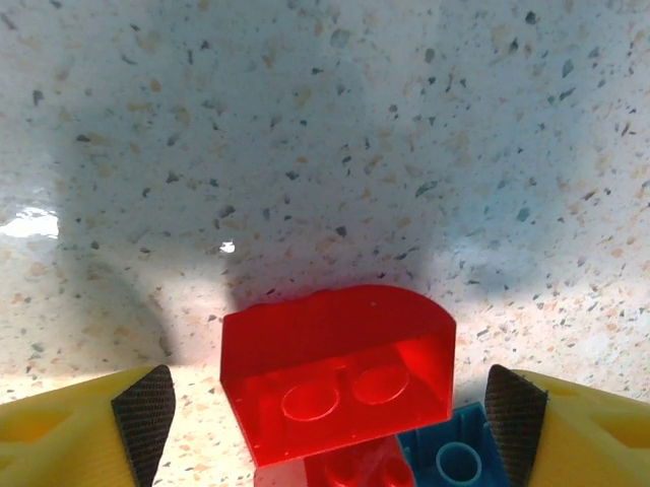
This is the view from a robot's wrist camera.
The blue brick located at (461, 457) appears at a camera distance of 12.0 cm.
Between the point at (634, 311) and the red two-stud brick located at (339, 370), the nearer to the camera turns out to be the red two-stud brick located at (339, 370).
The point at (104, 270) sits 8.5 cm from the camera.
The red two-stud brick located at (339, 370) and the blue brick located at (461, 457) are 6.8 cm apart.
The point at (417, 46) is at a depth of 7.4 cm.
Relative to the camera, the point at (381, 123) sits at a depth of 8.0 cm.
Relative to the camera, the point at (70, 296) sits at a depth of 8.6 cm.
